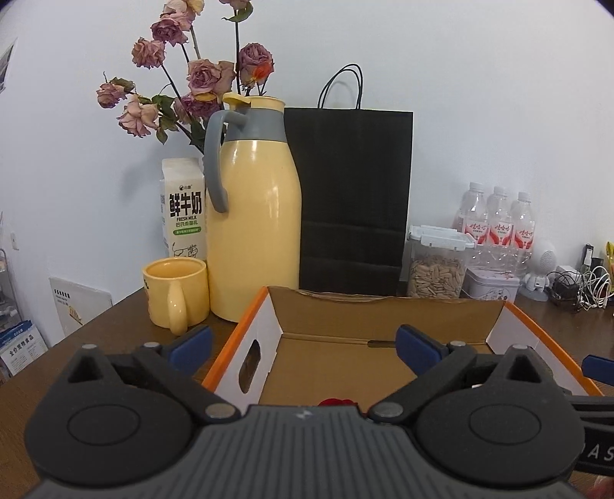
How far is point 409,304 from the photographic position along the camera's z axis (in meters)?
0.34

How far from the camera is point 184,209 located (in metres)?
0.46

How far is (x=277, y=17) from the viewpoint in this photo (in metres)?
0.48

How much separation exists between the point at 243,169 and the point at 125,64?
0.67 metres

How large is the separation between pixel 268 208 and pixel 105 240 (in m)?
0.67

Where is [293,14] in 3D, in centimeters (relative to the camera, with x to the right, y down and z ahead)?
(-2.6, -55.1, 47.7)

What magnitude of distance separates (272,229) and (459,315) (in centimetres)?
27.3

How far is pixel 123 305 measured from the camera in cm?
40.7

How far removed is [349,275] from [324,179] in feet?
0.57

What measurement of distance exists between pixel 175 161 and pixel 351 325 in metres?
0.40

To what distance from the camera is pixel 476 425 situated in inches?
1.87

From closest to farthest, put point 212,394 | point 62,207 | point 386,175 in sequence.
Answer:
point 212,394 → point 386,175 → point 62,207

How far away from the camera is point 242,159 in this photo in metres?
0.34

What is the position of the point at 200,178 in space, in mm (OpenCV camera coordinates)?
(-182, -136, 465)

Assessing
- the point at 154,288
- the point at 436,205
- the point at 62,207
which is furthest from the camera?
the point at 62,207

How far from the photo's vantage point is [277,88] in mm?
537

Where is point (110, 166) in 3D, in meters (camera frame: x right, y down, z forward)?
(-0.557, -0.257, 0.655)

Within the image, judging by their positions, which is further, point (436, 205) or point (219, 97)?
point (436, 205)

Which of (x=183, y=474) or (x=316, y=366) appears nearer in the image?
(x=183, y=474)

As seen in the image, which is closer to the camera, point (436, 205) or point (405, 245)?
point (405, 245)

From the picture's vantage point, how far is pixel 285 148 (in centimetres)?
37.8

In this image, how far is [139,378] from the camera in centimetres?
8.0

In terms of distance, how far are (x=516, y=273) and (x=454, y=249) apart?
0.770ft
